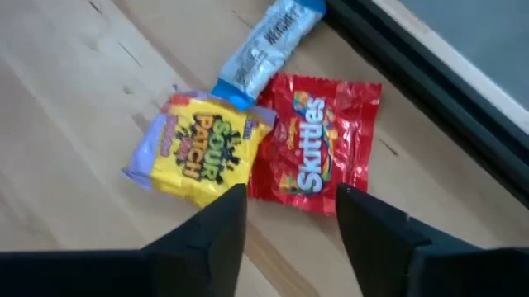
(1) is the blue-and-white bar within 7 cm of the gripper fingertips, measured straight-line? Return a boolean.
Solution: false
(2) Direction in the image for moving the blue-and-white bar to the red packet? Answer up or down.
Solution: down
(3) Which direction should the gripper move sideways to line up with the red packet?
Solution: right
